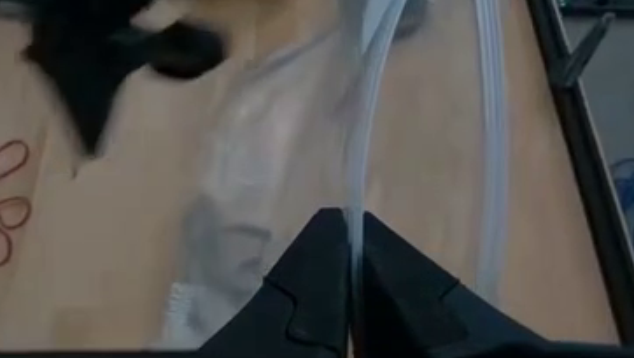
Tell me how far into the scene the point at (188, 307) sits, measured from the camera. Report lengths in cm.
49.2 cm

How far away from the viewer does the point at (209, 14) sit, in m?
0.640 m

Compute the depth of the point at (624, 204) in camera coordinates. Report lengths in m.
1.294 m

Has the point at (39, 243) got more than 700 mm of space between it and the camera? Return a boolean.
false

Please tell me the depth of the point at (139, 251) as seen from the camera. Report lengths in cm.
51.9 cm

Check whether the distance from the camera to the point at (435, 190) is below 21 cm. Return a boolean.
false

